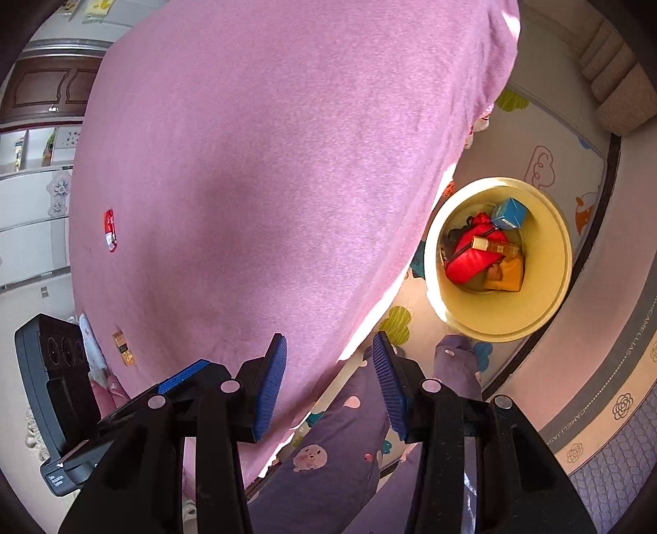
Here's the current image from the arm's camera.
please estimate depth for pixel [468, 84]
Depth: 16.9 cm.

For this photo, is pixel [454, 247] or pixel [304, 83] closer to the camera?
It's pixel [304, 83].

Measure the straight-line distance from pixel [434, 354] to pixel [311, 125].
66.2 cm

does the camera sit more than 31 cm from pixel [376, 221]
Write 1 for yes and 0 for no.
0

